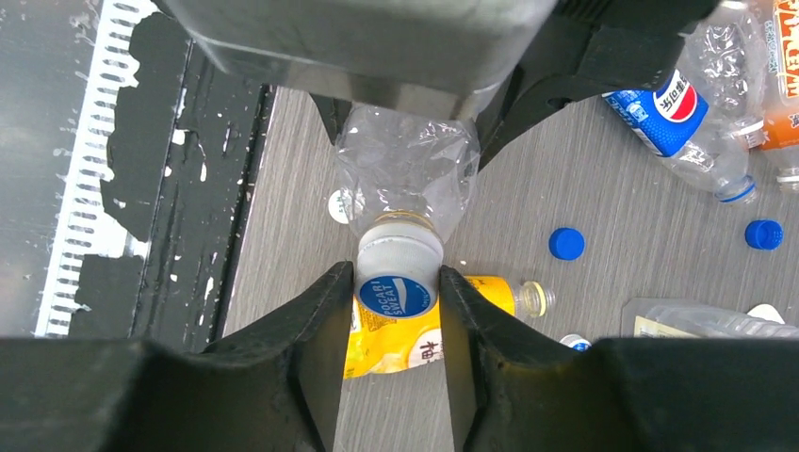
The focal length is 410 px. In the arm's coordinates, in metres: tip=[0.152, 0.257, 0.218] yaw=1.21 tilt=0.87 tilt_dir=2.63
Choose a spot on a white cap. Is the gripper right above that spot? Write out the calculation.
White cap: at (400, 249)
Spot straight below the gripper: (393, 273)
Offset right in the image ≈ 0.000 m
Offset up in the image ≈ 0.009 m
Image right, in the arm's axes = (cos(yaw), sin(yaw)) = (cos(1.21), sin(1.21)) = (0.353, 0.936)
Image up, in the arm's axes = (-sin(yaw), cos(yaw)) = (-0.936, 0.353)
Move = offset right · image right + offset up · image up = 0.000 · (0.353, 0.936) + 0.009 · (-0.936, 0.353) = (-0.008, 0.003) m
Target = tip + move = (0.152, 0.257) + (-0.008, 0.003) = (0.144, 0.260) m
Distance to move = √((-0.008)² + 0.003²) = 0.009 m
Lined up (within 0.02 m)? 0.009 < 0.02, so yes
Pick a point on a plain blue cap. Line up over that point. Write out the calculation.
Plain blue cap: at (567, 242)
Spot straight below the gripper: (393, 273)
Offset right in the image ≈ 0.192 m
Offset up in the image ≈ 0.000 m
Image right, in the arm's axes = (cos(yaw), sin(yaw)) = (cos(1.21), sin(1.21)) = (0.353, 0.936)
Image up, in the arm's axes = (-sin(yaw), cos(yaw)) = (-0.936, 0.353)
Move = offset right · image right + offset up · image up = 0.192 · (0.353, 0.936) + 0.000 · (-0.936, 0.353) = (0.068, 0.180) m
Target = tip + move = (0.152, 0.257) + (0.068, 0.180) = (0.220, 0.437) m
Distance to move = √(0.068² + 0.180²) = 0.192 m
Lined up to begin with (within 0.02 m)? 0.192 ≥ 0.02, so no
